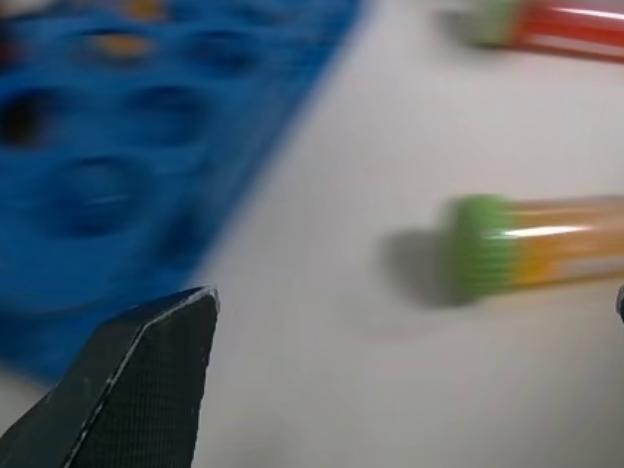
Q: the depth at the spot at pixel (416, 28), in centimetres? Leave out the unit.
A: 29.2
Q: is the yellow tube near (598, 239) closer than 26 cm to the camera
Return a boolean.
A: True
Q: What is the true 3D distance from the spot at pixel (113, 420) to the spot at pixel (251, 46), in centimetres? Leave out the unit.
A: 16.7
